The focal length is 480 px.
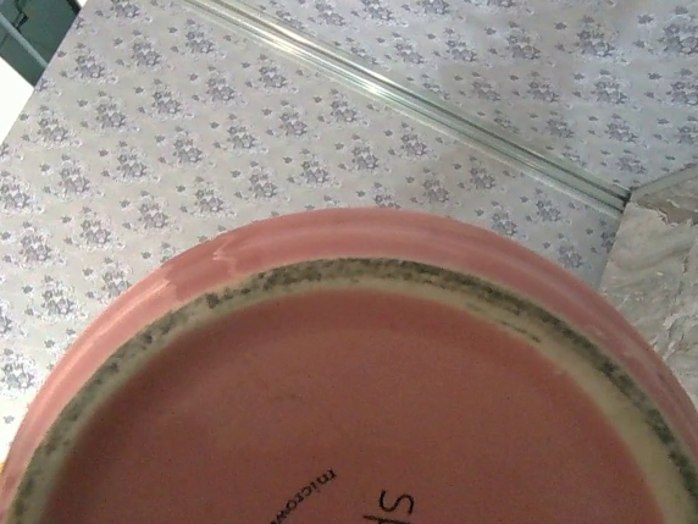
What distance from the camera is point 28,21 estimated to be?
2299 mm

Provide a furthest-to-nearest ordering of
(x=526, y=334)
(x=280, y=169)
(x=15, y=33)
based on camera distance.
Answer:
(x=15, y=33), (x=280, y=169), (x=526, y=334)

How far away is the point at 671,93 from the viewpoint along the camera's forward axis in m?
0.579

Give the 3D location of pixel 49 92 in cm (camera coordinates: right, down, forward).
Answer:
(-46.6, -26.4, 74.3)

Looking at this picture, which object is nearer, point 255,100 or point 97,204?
point 97,204

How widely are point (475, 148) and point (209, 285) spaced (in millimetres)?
820

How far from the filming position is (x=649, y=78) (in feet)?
1.880

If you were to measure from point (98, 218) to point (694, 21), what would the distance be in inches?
31.19

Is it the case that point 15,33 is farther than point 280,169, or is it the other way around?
point 15,33

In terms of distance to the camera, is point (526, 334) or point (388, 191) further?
point (388, 191)

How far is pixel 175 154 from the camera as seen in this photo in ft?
2.472

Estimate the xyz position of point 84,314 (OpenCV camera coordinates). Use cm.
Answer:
(-39.1, 7.8, 70.2)

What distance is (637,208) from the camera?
0.739 metres

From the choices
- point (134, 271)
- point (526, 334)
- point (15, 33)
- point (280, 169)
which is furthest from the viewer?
point (15, 33)

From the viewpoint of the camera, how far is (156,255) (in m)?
0.727

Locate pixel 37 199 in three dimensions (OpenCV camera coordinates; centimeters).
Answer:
(-47.0, -9.4, 71.8)

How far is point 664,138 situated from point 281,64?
0.589 metres

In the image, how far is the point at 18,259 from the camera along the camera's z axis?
0.702 meters

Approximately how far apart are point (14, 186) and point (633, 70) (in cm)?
86.8

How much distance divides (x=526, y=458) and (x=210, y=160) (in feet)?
2.511

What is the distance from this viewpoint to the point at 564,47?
1.916 feet

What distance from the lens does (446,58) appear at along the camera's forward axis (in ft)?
2.281

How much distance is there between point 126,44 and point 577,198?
796mm
